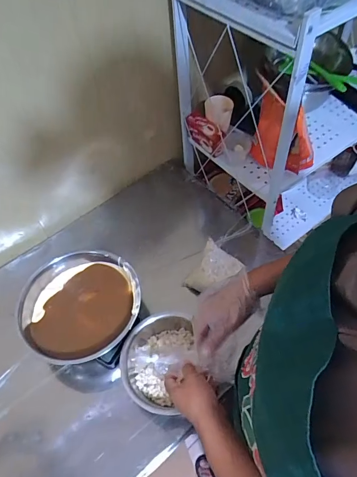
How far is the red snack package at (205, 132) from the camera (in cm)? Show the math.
Opposite edges: (186, 117), (222, 148)
Actual size ≈ 12.9 cm
Size in pixels = sqrt((222 - 186)^2 + (148 - 117)^2) = 48 px
Focal length ≈ 350 px
Depth = focal length * actual size / size in pixels = 350 * 12.9 / 48 = 94.1 cm
